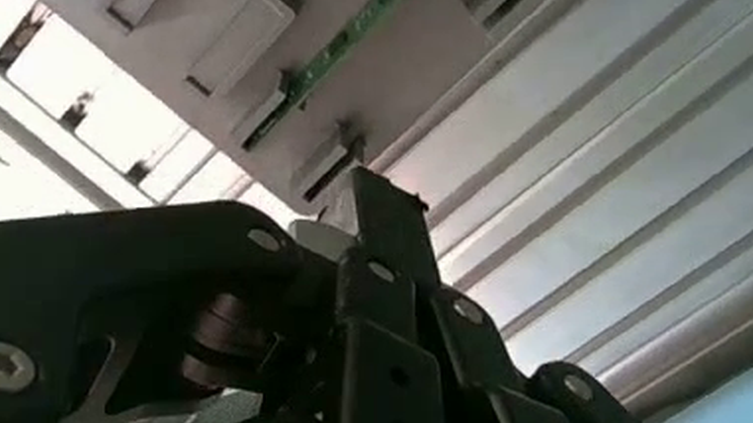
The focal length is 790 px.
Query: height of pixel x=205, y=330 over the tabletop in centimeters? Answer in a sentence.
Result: It's 25.1 cm up.
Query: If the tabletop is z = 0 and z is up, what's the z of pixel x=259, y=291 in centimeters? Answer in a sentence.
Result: Its height is 24.7 cm.
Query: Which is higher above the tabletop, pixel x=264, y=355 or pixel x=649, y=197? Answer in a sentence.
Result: It's pixel x=264, y=355.
